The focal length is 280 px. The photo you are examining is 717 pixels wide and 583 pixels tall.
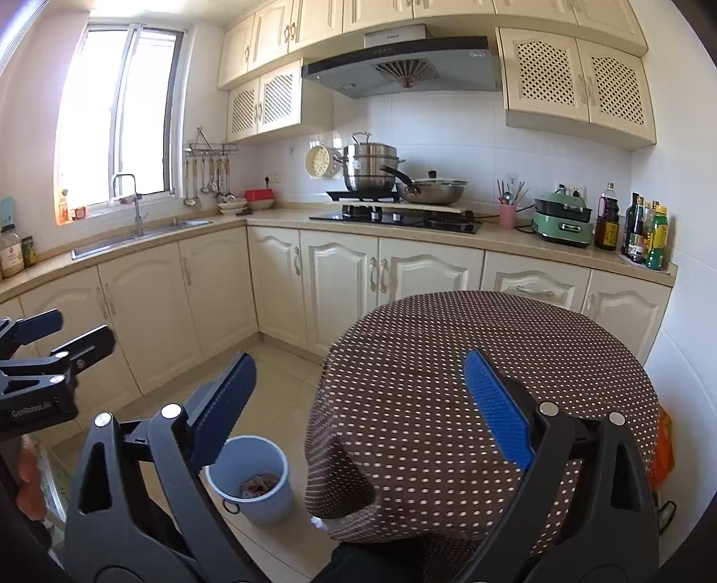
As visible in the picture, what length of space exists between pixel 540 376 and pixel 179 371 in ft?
4.908

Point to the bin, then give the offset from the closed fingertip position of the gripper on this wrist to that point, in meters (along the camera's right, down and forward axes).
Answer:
(251, 484), offset (-0.373, 0.674, 0.566)

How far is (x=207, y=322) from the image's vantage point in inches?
51.09

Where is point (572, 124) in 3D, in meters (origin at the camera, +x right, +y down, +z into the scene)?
(0.933, -0.667, 0.801)

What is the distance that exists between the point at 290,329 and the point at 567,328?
1340 millimetres

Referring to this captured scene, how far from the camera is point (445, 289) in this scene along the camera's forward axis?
989mm

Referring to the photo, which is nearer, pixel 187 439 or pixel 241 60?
pixel 187 439

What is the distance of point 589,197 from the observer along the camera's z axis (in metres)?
1.009

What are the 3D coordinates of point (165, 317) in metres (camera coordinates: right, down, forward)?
(-0.917, 0.193, 1.060)

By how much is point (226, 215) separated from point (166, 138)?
0.752 metres

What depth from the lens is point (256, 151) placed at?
197.2 cm

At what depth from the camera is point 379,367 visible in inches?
14.54

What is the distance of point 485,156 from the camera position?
1244mm

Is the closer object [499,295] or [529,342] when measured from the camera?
[529,342]

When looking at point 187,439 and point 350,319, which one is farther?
point 350,319

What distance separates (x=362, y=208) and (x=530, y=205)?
871 mm

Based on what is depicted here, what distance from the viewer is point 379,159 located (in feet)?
4.083

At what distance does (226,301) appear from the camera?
1.396m
